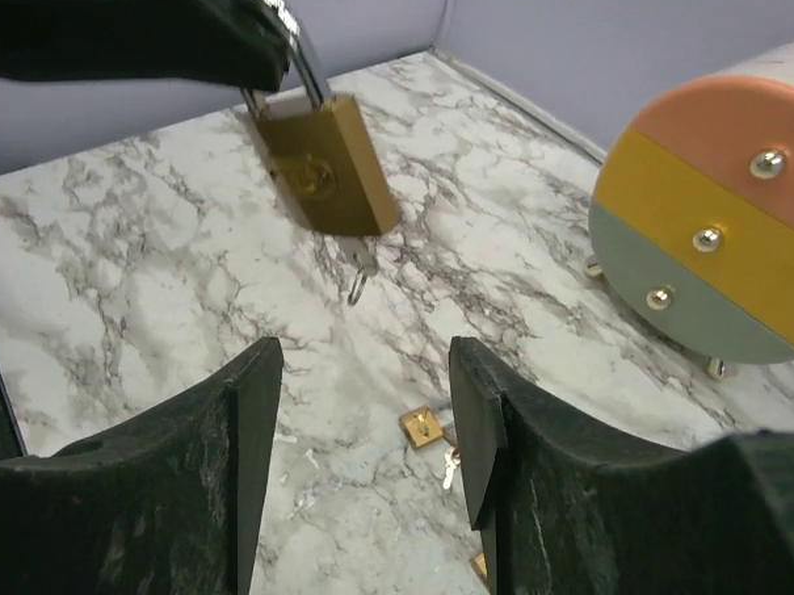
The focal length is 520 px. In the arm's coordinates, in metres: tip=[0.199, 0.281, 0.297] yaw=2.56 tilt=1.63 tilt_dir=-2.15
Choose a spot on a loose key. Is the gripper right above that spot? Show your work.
Loose key: at (448, 464)
Spot straight below the gripper: (340, 583)
Gap right in the picture ~ 0.082 m
Gap up in the picture ~ 0.085 m
Picture right, in the arm's axes = (cos(yaw), sin(yaw)) = (cos(2.56), sin(2.56)) = (-0.836, 0.549)
Picture up, in the arm's axes = (-sin(yaw), cos(yaw)) = (-0.549, -0.836)
Move = gap right * picture right + gap up * picture up = 0.082 * (-0.836, 0.549) + 0.085 * (-0.549, -0.836) = (-0.115, -0.026) m
New position = tip + move = (0.199, 0.281) + (-0.115, -0.026) = (0.084, 0.255) m
Length of the move = sqrt((-0.115)**2 + (-0.026)**2) = 0.118 m
Lined up (within 0.02 m)? 0.118 >= 0.02, so no
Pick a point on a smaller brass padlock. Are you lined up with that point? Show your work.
Smaller brass padlock: at (421, 426)
Spot straight below the gripper: (340, 583)
Gap right in the picture ~ 0.061 m
Gap up in the picture ~ 0.112 m
Picture right, in the arm's axes = (cos(yaw), sin(yaw)) = (cos(2.56), sin(2.56)) = (-0.836, 0.549)
Picture up, in the arm's axes = (-sin(yaw), cos(yaw)) = (-0.549, -0.836)
Move = gap right * picture right + gap up * picture up = 0.061 * (-0.836, 0.549) + 0.112 * (-0.549, -0.836) = (-0.112, -0.060) m
New position = tip + move = (0.199, 0.281) + (-0.112, -0.060) = (0.087, 0.221) m
Length of the move = sqrt((-0.112)**2 + (-0.060)**2) = 0.127 m
Lined up (within 0.02 m)? 0.127 >= 0.02, so no
